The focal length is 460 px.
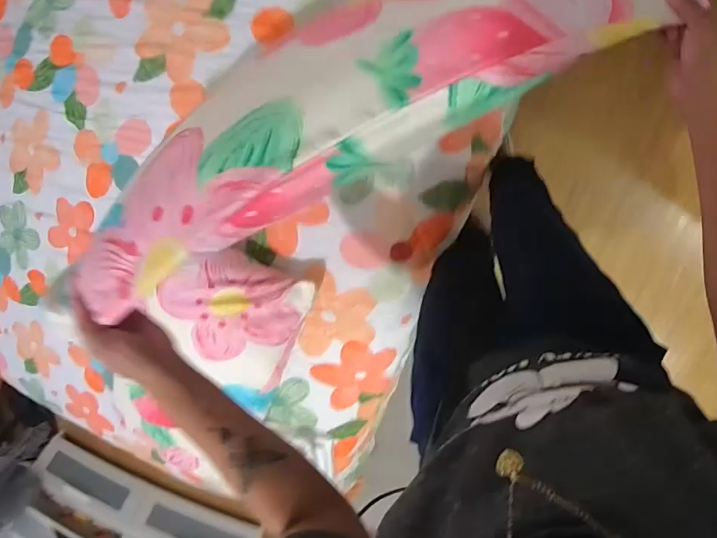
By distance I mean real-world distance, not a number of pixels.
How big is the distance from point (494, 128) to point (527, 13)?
1.471 ft

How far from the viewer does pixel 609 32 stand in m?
0.277

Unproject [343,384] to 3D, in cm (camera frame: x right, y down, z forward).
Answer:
(-3.5, 23.7, 94.3)

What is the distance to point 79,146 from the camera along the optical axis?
2.773ft

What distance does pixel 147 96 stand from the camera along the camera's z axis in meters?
0.794

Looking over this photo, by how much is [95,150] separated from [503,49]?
860 millimetres

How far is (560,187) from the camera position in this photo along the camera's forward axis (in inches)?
47.49

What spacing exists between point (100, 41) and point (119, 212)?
1.945ft

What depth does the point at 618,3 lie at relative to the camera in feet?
0.894

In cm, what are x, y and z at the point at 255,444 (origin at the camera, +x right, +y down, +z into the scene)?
(-10.3, 16.3, 41.0)

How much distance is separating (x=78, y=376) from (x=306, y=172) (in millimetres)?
1132

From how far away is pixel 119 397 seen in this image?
3.335ft

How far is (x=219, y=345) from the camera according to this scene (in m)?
0.803

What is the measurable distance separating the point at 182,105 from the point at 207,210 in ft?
1.757

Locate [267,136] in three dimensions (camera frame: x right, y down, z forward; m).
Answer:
(-0.074, -0.104, 0.353)

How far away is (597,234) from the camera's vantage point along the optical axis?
122.8cm

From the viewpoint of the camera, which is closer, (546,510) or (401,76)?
(546,510)

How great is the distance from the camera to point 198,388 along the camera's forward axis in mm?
417

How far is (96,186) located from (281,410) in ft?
2.064
